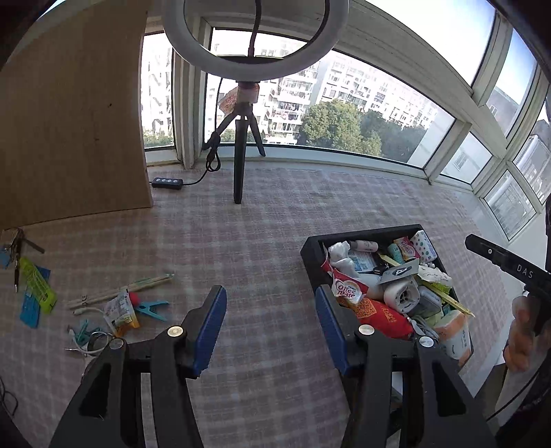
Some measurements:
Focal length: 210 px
- Is it the case that the desk located at (261, 241) lies farther from the camera than the blue clip located at (147, 306)? Return JSON.
- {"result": true}
- In this image, is the point at (99, 153) over 0.16 m away from the camera? Return JSON.
- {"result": true}
- How far is the blue clip located at (147, 306) from the point at (270, 219)? [m] Return JSON.
- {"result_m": 0.259}
- how much behind the point at (391, 340) is the point at (245, 365)
[m] Return JSON.
- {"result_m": 0.172}
- what is the distance from camera to the point at (158, 91) minus the distance to the small snack sachet located at (120, 312)
[m] Return JSON.
- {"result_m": 0.090}
- Which object lies further away from the lens, the point at (426, 193) or the point at (270, 219)? Return JSON.
- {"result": "point at (426, 193)"}
